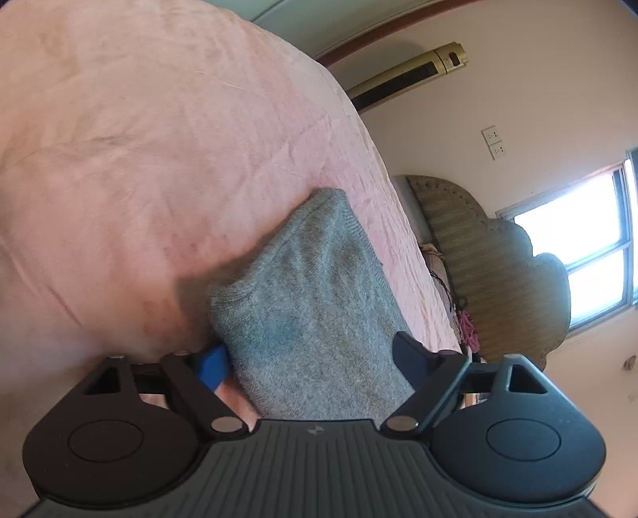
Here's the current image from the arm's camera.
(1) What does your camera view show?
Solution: A gripper is over a pink-covered bed with a folded grey knitted garment on it, in a tilted view of a room with a headboard and a bright window.
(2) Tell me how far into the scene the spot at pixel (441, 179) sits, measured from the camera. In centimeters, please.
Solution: 137.0
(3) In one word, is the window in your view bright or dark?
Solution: Bright
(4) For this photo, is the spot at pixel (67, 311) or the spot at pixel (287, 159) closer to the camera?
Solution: spot at pixel (67, 311)
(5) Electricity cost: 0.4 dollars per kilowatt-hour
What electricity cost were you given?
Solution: 0.4 dollars per kilowatt-hour
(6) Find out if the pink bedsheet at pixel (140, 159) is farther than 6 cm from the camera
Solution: Yes
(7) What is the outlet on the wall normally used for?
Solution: It is used to plug in electrical devices for power.
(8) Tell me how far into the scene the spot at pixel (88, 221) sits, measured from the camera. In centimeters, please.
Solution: 9.9
